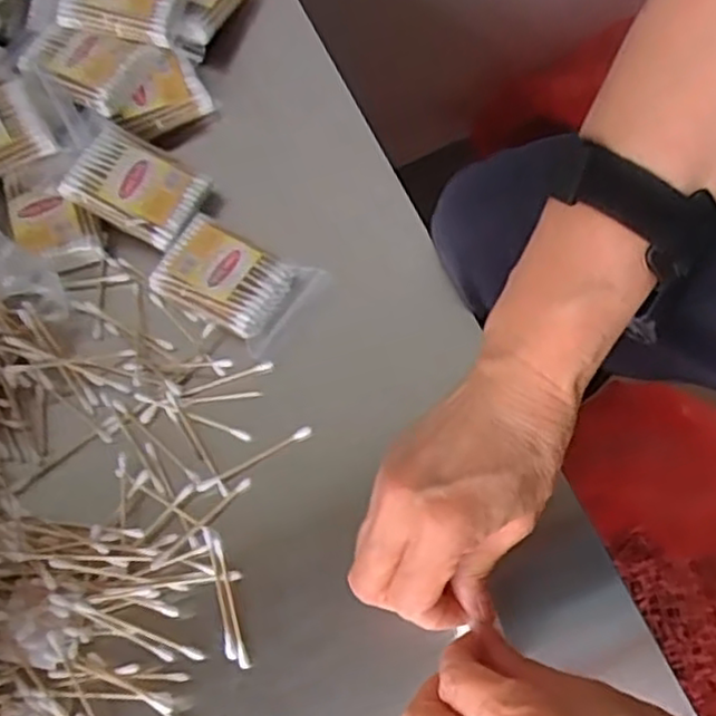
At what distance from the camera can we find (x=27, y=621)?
0.427 meters

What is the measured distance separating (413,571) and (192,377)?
23.5 cm

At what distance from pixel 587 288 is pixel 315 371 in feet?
0.693

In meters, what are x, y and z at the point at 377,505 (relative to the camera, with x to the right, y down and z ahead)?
(0.008, 0.060, 0.313)

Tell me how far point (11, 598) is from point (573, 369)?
334 millimetres

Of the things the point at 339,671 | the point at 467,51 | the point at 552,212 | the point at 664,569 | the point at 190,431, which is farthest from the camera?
the point at 467,51

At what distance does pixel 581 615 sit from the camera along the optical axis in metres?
0.840

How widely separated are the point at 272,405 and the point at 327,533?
8.2 cm

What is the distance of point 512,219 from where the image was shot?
1.386ft

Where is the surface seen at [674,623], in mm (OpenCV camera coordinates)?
(324, 273, 746)

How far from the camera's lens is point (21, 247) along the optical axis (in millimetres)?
501

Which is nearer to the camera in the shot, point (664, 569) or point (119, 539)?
point (119, 539)

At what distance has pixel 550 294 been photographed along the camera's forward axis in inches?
11.84

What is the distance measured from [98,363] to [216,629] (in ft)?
0.577

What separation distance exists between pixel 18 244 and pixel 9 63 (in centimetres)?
13.9

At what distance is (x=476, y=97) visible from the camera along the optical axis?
0.982m

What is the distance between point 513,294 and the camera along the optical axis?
314 millimetres

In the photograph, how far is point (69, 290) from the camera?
52.5 cm

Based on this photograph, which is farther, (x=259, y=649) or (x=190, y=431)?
(x=190, y=431)

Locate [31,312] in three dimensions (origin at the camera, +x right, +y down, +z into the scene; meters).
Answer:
(-0.191, -0.024, 0.498)

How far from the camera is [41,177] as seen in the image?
21.07 inches

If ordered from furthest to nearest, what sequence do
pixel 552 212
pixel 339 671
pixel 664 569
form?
1. pixel 664 569
2. pixel 339 671
3. pixel 552 212

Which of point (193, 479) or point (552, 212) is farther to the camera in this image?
point (193, 479)
